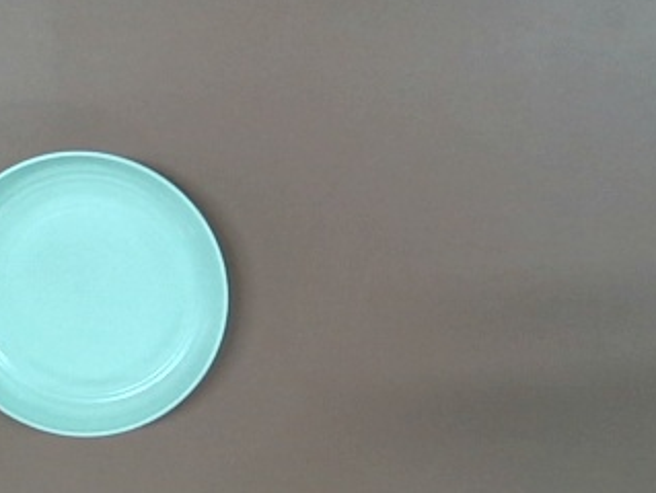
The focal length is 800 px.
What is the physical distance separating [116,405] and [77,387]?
3.1cm

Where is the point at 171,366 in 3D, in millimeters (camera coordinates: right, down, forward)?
(-111, 85, 554)

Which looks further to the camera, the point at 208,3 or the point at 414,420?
the point at 414,420

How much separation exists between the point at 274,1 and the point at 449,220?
193mm

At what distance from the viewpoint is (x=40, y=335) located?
544mm

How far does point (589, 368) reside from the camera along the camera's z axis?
602mm

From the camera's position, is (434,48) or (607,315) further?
(607,315)

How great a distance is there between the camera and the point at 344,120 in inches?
21.79

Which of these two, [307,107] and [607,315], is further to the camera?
[607,315]

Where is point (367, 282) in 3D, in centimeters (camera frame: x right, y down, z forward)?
(2.6, 2.6, 57.2)

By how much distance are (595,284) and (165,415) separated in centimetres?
32.0

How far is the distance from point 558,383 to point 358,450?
15.2cm

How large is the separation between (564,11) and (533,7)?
0.069 feet

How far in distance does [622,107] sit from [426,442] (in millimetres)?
271

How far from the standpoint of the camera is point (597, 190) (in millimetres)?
583

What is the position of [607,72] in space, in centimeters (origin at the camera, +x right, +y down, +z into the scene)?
(18.7, -11.8, 57.2)

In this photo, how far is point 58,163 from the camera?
516mm

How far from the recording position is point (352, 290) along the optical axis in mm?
572

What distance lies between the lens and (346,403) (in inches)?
22.97

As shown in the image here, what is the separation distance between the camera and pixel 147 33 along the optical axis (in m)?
0.527

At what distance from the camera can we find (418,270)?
0.576m
